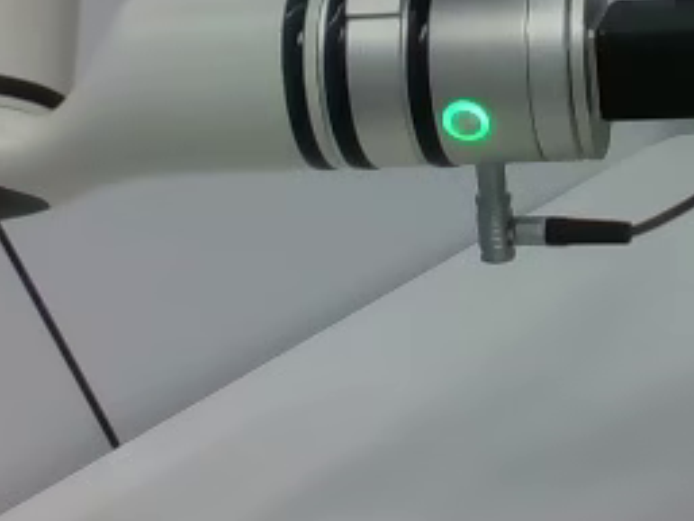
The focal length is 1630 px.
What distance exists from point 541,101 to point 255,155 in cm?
8.3

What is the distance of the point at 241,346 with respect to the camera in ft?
3.003

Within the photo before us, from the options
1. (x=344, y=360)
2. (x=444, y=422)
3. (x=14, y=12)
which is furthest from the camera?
(x=344, y=360)

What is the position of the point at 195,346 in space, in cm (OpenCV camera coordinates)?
(-8.0, 4.6, 90.8)

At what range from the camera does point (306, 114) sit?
443 mm

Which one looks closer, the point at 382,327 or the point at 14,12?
the point at 14,12

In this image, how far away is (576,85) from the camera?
1.382 feet

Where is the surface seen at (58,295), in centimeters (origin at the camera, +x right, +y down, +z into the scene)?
(-14.7, 1.7, 87.9)

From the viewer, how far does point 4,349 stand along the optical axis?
34.45 inches

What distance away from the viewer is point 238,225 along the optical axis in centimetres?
90.3

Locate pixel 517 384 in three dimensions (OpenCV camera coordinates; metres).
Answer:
(0.075, 0.055, 0.727)

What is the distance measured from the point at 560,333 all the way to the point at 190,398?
24.1 cm

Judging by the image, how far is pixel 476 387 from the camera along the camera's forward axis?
745 mm

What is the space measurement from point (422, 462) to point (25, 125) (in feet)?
0.927

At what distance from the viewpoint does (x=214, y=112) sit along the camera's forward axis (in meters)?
0.450

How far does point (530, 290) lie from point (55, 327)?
9.76 inches

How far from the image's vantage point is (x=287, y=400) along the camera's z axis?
0.839m

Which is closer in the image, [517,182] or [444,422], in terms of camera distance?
[444,422]

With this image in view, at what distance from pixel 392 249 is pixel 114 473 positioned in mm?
196

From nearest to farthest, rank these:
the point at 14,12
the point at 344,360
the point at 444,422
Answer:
1. the point at 14,12
2. the point at 444,422
3. the point at 344,360

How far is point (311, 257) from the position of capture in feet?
3.015

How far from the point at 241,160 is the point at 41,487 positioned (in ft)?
1.551
